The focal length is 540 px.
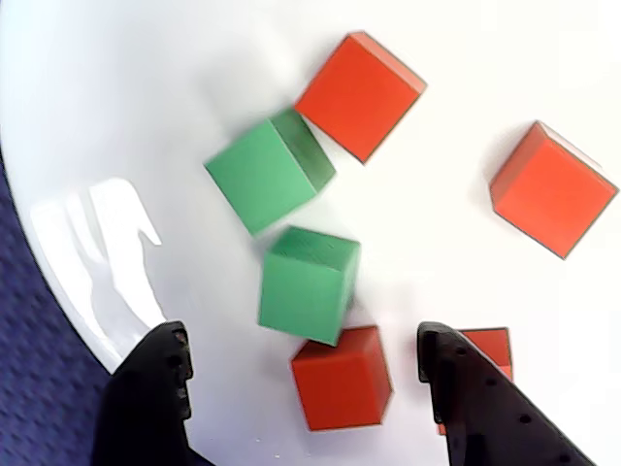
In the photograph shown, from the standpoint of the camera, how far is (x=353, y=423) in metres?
0.14

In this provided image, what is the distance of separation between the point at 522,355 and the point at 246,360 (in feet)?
0.29

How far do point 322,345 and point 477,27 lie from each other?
0.313 ft

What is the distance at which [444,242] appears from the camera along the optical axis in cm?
14.3

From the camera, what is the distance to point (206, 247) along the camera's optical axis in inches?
6.34

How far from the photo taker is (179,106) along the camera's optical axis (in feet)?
0.48

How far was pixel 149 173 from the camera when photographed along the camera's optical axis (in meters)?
0.16

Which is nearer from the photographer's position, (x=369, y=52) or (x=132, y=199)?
(x=369, y=52)

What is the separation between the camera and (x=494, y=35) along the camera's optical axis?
0.397ft

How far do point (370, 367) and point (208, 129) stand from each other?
0.265ft

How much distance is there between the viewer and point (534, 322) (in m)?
0.15

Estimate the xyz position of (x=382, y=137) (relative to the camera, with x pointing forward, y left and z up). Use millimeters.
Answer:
(122, -8, 21)

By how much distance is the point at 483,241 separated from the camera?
0.14 m

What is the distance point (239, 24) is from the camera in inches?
5.29

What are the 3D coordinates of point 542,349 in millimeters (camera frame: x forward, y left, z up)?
(149, -59, -36)

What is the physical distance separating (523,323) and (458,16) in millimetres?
88

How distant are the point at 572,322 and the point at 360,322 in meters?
0.06

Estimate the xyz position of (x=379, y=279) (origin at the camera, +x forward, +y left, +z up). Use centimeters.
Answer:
(15.1, -0.9, -1.4)

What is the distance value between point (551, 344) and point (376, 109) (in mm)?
87

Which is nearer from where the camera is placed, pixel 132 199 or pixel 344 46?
pixel 344 46
